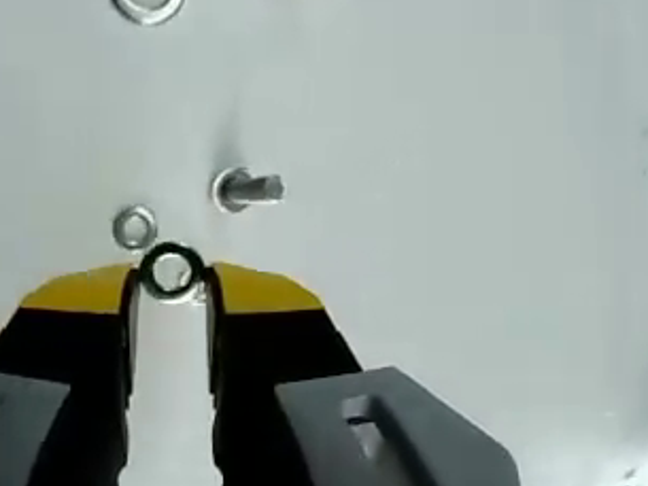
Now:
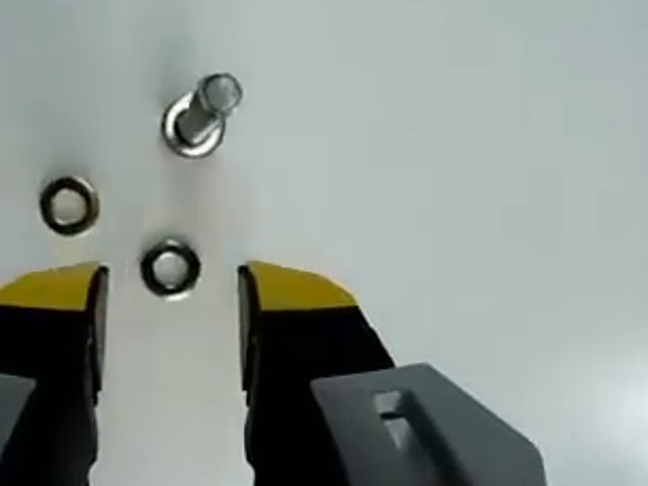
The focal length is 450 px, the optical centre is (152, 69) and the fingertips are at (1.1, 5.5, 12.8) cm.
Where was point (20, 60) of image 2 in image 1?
[109, 116]
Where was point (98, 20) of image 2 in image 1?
[175, 96]
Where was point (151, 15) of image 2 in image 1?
[214, 101]
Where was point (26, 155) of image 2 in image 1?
[106, 189]
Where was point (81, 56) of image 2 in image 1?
[158, 122]
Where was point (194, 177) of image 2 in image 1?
[230, 223]
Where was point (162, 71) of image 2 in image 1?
[218, 145]
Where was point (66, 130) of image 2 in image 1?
[140, 176]
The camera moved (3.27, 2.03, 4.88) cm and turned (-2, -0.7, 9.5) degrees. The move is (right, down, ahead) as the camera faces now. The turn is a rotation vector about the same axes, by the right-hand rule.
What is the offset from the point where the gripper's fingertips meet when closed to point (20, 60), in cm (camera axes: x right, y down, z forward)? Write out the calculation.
In image 1: (109, 116)
Lens distortion: small
With the camera's turn undone = (109, 116) rotated by (2, 0.7, -9.5) degrees = (122, 106)
Disparity in x = 122 - 20 = 102 px
Pixels from centre = 122 - 152 = -30 px
Depth = (focal length * move right - pixels from centre * move ahead) / disparity = (450 * 3.27 - (-30) * 4.88) / 102 = (1471.5 - (-146.4)) / 102 = 1617.9 / 102 = 15.9 cm
Right of the camera = (x - centre x) * depth / focal length = (20 - 152) * 15.9 / 450 = -4.7 cm
Down from the camera = (y - centre y) * depth / focal length = (60 - 69) * 15.9 / 450 = -0.3 cm
Offset = (right, down, depth) - fingertips = (-4.7, -0.3, 15.9) - (1.1, 5.5, 12.8) = (-5.8, -5.8, 3.1) cm
Between the fingers? no
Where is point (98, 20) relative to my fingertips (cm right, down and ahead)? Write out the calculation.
In image 1: (175, 96)
Lens distortion: small
With the camera's turn undone = (175, 96) rotated by (2, 0.7, -9.5) degrees = (183, 76)
Disparity in x = 183 - 98 = 85 px
Pixels from centre = 183 - 152 = 31 px
Depth = (focal length * move right - pixels from centre * move ahead) / disparity = (450 * 3.27 - 31 * 4.88) / 85 = (1471.5 - 151.28) / 85 = 1320.22 / 85 = 15.5 cm
Right of the camera = (x - centre x) * depth / focal length = (98 - 152) * 15.5 / 450 = -1.9 cm
Down from the camera = (y - centre y) * depth / focal length = (20 - 69) * 15.5 / 450 = -1.7 cm
Offset = (right, down, depth) - fingertips = (-1.9, -1.7, 15.5) - (1.1, 5.5, 12.8) = (-3.0, -7.2, 2.7) cm
Between the fingers? no
